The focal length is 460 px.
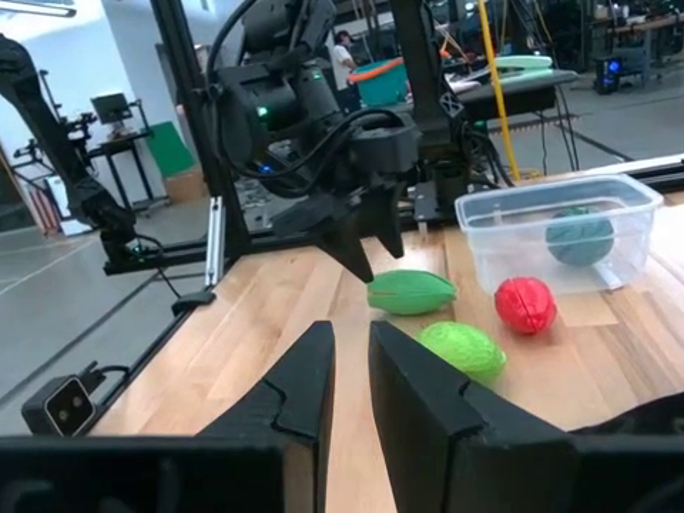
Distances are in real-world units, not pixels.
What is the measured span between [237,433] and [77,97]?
4.992 m

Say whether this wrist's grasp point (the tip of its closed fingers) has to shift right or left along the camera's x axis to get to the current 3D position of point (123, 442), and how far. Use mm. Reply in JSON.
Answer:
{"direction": "left", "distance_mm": 20}

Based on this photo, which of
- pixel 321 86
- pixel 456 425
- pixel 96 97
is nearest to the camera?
pixel 456 425

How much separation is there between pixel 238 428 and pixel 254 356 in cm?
43.1

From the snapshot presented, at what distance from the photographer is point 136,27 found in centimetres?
423.7

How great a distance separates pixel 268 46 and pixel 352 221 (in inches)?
6.81

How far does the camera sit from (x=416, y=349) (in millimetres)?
89

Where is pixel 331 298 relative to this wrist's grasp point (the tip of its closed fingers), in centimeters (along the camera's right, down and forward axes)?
(-1.7, 3.1, 45.1)

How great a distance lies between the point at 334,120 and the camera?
42.3 centimetres

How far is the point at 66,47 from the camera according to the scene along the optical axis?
3989mm

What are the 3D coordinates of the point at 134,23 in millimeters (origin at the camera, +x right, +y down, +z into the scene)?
(-1950, -2190, 4220)

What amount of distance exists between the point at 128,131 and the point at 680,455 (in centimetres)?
485.8

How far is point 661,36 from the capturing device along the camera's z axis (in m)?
4.792

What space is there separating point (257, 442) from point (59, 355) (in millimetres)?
2837

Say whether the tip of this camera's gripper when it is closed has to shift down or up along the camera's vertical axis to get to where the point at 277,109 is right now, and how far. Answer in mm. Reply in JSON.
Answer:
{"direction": "up", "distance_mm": 145}

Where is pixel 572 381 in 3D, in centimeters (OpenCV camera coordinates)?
(17.0, 9.3, 35.3)

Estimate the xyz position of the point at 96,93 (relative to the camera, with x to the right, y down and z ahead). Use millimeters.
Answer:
(-2306, -1531, 4189)

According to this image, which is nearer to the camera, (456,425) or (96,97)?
(456,425)

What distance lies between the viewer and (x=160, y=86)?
14.656ft

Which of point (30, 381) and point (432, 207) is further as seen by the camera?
point (30, 381)

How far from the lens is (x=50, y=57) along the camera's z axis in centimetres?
397.5

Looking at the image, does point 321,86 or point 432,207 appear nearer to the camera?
point 321,86

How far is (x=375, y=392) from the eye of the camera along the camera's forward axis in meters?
0.098

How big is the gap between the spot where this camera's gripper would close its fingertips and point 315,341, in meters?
0.020

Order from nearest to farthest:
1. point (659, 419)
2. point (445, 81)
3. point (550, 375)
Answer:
point (659, 419) < point (550, 375) < point (445, 81)

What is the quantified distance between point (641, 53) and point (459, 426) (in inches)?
231.10

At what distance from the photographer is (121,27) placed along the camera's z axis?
13.580 ft
